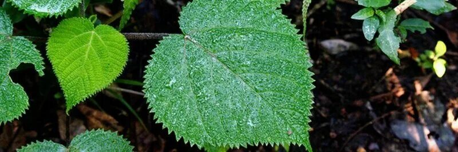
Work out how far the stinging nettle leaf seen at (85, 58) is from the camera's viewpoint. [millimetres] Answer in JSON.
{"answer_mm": 943}
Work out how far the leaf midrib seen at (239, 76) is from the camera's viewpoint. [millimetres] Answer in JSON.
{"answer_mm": 950}
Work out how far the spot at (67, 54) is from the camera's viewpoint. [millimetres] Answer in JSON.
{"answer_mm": 942}
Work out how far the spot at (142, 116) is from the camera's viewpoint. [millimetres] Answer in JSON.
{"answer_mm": 1283}
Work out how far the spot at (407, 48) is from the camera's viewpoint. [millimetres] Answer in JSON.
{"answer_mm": 1389}
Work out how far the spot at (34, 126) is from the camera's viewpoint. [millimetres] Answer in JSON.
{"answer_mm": 1238}
